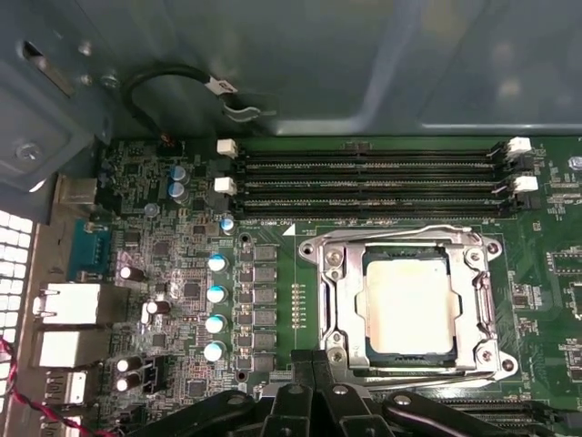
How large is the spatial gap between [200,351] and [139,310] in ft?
0.120

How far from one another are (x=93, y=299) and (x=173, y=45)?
0.107 m

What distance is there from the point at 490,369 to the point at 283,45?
16.7 centimetres

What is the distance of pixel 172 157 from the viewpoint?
0.197 metres

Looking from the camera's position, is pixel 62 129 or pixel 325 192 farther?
pixel 325 192

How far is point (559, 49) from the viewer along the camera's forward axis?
0.445 ft

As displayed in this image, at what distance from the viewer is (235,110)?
0.580 feet

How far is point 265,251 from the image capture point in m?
0.180

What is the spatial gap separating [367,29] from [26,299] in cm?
16.8

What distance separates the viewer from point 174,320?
17.6 cm

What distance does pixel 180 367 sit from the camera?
0.561 feet

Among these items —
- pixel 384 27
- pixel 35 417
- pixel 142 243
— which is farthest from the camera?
pixel 142 243

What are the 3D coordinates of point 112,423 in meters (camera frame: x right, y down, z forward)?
(-0.081, 0.092, 0.164)

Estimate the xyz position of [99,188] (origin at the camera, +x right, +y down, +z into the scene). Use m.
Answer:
(-0.090, -0.016, 0.170)

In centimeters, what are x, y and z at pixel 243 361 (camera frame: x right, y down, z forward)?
(-2.2, 6.6, 17.0)

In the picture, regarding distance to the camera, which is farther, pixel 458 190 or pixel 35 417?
pixel 458 190

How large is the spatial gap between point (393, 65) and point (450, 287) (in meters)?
0.104

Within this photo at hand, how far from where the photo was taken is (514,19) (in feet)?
0.399

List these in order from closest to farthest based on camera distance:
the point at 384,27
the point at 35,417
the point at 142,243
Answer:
the point at 384,27 < the point at 35,417 < the point at 142,243

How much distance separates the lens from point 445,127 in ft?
0.630

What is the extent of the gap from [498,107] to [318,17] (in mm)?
107

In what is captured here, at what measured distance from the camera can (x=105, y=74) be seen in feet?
0.471

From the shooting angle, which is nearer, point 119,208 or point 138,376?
point 138,376
